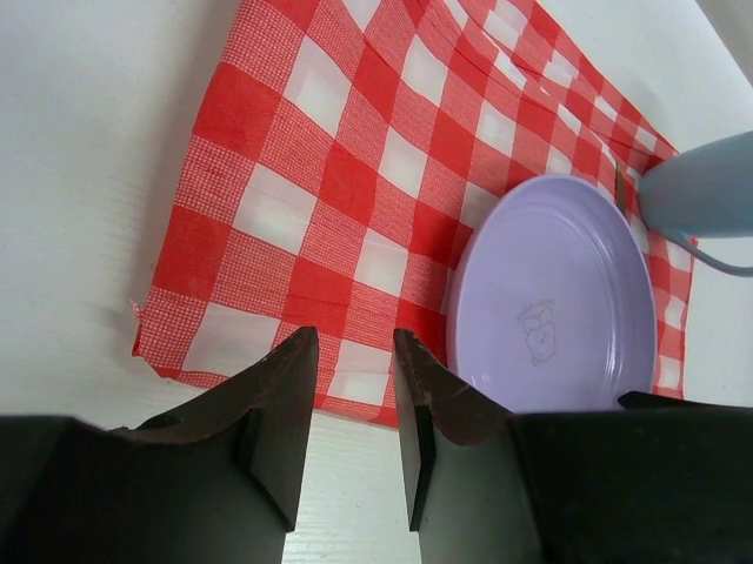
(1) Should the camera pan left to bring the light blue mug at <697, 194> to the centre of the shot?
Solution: no
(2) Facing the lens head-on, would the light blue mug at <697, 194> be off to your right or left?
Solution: left
